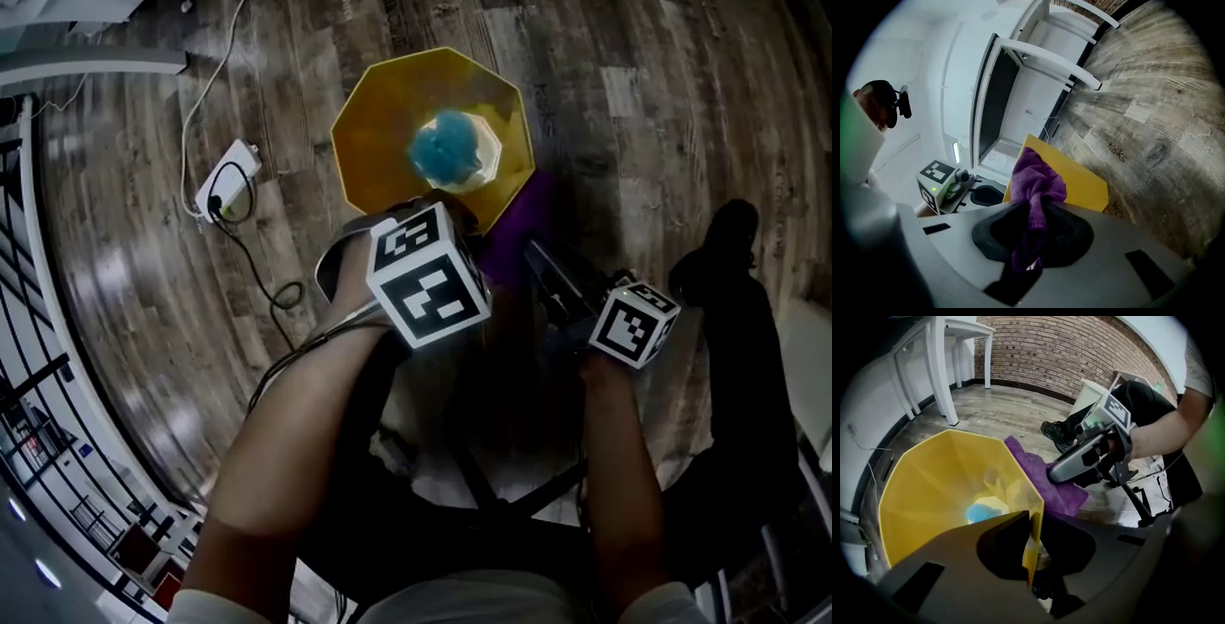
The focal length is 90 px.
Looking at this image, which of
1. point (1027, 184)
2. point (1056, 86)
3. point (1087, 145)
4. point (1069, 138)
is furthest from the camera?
point (1056, 86)

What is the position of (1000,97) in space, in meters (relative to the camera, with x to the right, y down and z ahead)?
(-0.382, -0.654, 0.888)

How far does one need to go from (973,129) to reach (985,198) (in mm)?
703

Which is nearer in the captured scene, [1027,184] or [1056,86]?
[1027,184]

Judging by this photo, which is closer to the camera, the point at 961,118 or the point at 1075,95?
the point at 1075,95

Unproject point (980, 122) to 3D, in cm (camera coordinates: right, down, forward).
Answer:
(-43.4, -25.7, 64.1)

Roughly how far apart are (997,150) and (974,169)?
0.47 meters

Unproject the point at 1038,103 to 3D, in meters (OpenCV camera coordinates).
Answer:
(0.048, -0.725, 1.182)

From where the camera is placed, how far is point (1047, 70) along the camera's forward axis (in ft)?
2.96

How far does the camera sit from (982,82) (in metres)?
0.46

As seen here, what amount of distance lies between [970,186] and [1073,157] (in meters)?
0.50

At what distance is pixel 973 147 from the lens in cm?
76.5

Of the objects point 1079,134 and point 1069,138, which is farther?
point 1069,138

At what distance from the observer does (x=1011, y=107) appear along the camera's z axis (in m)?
1.22

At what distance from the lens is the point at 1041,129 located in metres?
1.40

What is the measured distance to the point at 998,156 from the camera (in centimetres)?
137.1

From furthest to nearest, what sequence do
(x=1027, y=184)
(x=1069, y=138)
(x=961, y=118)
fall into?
(x=961, y=118), (x=1069, y=138), (x=1027, y=184)

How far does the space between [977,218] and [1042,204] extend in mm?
73

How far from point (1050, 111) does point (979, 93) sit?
3.195ft

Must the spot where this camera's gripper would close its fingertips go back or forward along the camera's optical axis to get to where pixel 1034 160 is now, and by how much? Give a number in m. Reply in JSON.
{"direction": "forward", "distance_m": 0.031}

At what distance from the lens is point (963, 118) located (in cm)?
135.0

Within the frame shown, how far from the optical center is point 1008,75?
76.7 centimetres

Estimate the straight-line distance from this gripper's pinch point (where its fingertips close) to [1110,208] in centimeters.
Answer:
26.9

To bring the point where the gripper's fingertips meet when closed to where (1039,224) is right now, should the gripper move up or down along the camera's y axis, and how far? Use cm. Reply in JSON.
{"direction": "down", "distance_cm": 3.0}

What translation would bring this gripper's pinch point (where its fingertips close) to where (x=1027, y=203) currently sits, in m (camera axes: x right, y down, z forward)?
(-0.002, 0.007, 0.000)

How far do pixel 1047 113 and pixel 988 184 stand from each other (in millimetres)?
1300

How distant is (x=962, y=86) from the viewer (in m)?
1.02
